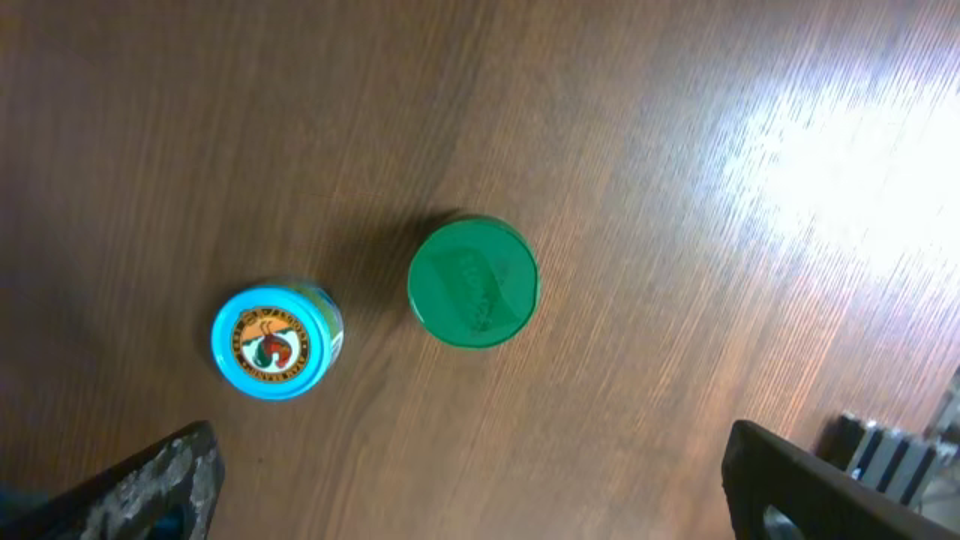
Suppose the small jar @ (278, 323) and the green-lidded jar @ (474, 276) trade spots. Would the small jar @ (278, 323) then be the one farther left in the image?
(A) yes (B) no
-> B
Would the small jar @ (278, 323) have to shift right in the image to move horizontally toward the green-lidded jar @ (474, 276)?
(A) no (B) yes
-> B
